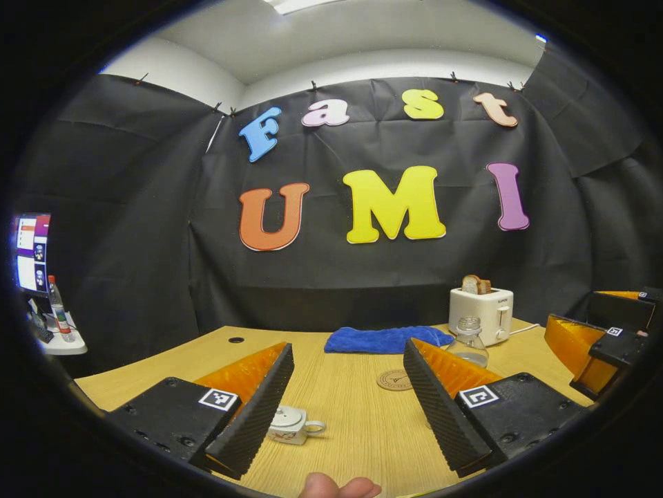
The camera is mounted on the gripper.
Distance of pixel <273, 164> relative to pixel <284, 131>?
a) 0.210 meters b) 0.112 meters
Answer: a
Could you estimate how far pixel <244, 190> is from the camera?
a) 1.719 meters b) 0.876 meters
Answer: b
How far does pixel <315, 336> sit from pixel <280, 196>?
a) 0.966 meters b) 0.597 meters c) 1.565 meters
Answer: b
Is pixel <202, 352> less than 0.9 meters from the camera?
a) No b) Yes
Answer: b
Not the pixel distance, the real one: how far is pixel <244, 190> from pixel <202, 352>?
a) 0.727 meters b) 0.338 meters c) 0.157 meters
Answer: a
